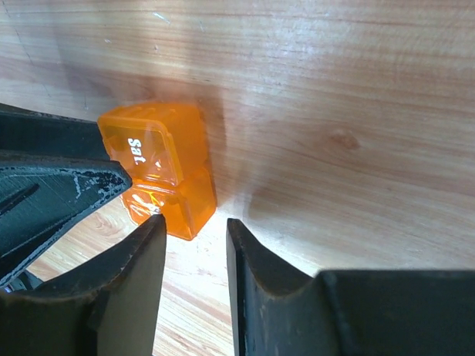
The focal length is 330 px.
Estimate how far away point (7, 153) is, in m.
0.121
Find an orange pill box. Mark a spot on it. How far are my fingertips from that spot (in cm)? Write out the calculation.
Where the fingertips would meet: at (195, 222), depth: about 14.9 cm
Orange pill box: at (151, 132), depth: about 12.5 cm
Ahead = object depth - fingertip depth = 12.5 - 14.9 = -2.4 cm
Right of the fingertips: about -1.6 cm
Down from the fingertips: about -3.7 cm
Distance = sqrt(ahead^2 + right^2 + down^2) = sqrt((-2.4)^2 + (-1.6)^2 + (-3.7)^2) = 4.7 cm
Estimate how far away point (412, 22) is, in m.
0.084
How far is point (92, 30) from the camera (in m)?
0.147
